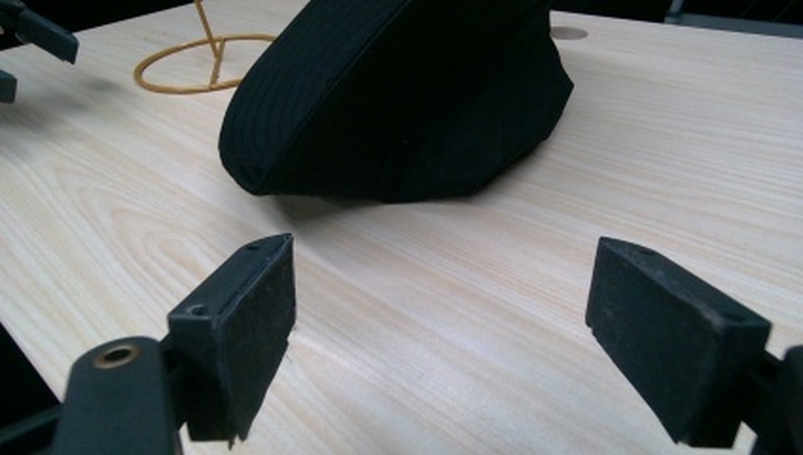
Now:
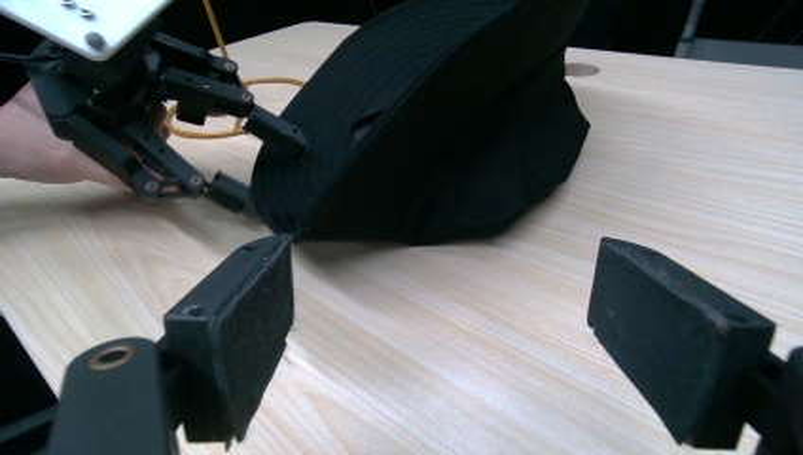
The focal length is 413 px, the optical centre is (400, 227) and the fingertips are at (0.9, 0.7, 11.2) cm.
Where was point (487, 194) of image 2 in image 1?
[470, 148]
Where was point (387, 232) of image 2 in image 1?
[362, 188]
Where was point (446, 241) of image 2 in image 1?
[424, 198]
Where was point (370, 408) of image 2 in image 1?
[358, 361]
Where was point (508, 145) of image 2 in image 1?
[492, 97]
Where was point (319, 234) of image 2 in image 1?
[288, 187]
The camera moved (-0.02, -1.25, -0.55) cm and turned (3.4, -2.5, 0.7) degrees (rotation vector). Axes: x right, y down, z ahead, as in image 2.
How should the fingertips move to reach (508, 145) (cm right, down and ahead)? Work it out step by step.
In image 1: (492, 97)
Lens distortion: small
Without the rotation = (492, 97) rotated by (-3.4, 2.5, -0.7) degrees = (508, 121)
Disparity in y = 121 − 145 = -24 px
Pixels from centre = 121 − 227 = -106 px
Depth = (focal length × move down − pixels from centre × move ahead) / disparity = (413 × (-1.25) − (-106) × (-0.55)) / (-24) = (-516.25 − 58.3) / (-24) = -574.55 / (-24) = 23.9 cm
Right of the camera = (x − centre x) × depth / focal length = (508 − 400) × 23.9 / 413 = 6.2 cm
Down from the camera = (y − centre y) × depth / focal length = (145 − 227) × 23.9 / 413 = -4.7 cm
From the fingertips = (right, down, depth) − fingertips = (6.2, -4.7, 23.9) − (0.9, 0.7, 11.2) = (5.3, -5.4, 12.7) cm
Between the fingers? no
